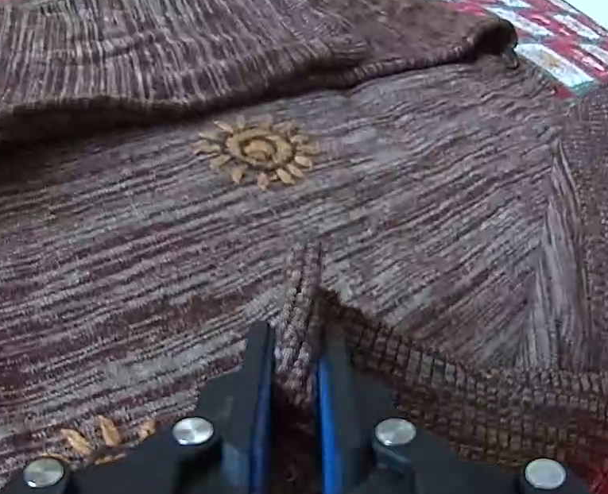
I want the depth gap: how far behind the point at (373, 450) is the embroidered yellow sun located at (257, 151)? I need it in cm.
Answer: 14.6cm
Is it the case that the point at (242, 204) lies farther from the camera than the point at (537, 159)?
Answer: No
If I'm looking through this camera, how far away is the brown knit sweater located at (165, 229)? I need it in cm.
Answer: 18.0cm
